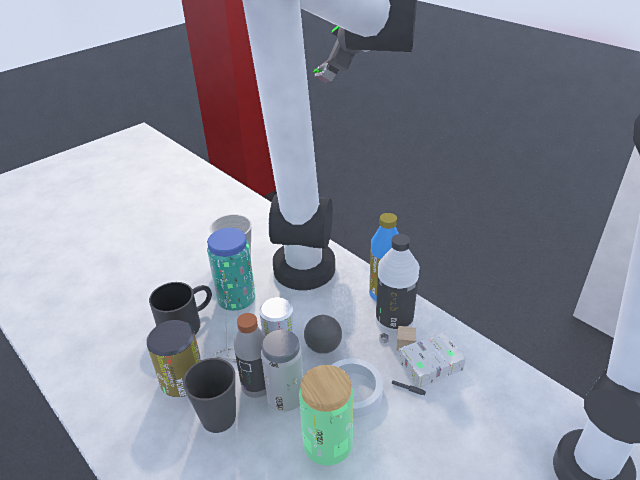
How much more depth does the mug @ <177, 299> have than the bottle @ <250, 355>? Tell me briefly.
About 197 millimeters further away.

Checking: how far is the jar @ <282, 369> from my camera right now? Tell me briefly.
Looks like 801 millimeters.

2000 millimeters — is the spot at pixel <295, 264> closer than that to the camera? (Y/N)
Y

